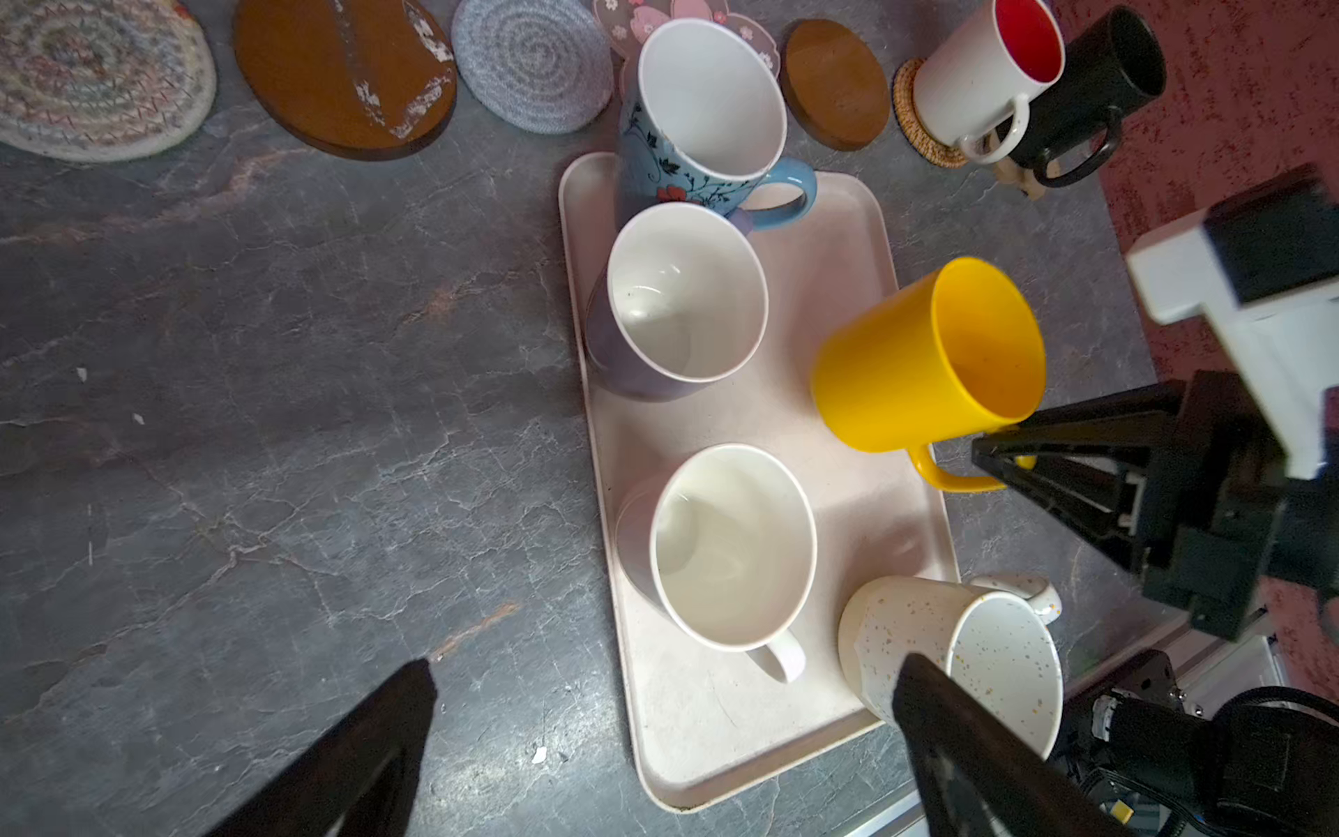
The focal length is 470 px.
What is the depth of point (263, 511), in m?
0.232
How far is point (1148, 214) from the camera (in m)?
0.562
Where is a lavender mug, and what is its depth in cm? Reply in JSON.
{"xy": [676, 312], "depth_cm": 31.4}
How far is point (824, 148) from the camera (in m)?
0.402
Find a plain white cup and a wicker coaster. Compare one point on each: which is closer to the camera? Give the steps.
Plain white cup: pixel (997, 62), depth ≈ 36.9 cm
Wicker coaster: pixel (936, 152), depth ≈ 44.4 cm
Depths: 36.9 < 44.4
Closer: plain white cup
